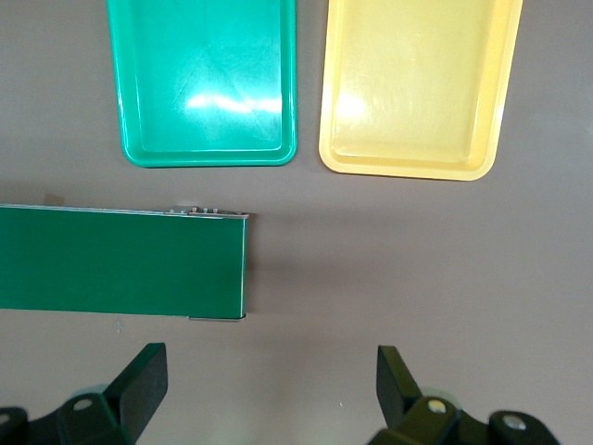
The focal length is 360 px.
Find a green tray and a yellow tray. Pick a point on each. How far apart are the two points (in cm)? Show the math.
Green tray: at (205, 69), depth ~ 51.9 cm
Yellow tray: at (419, 69), depth ~ 52.8 cm
Difference across the image ~ 31.4 cm
Depth difference = 52.8 - 51.9 = 0.9 cm
Total distance = sqrt(difference across the image**2 + depth difference**2) = sqrt(31.4**2 + 0.9**2) = 31.4 cm
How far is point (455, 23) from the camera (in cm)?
51.5
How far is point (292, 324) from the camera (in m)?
0.606
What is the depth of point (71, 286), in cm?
50.8
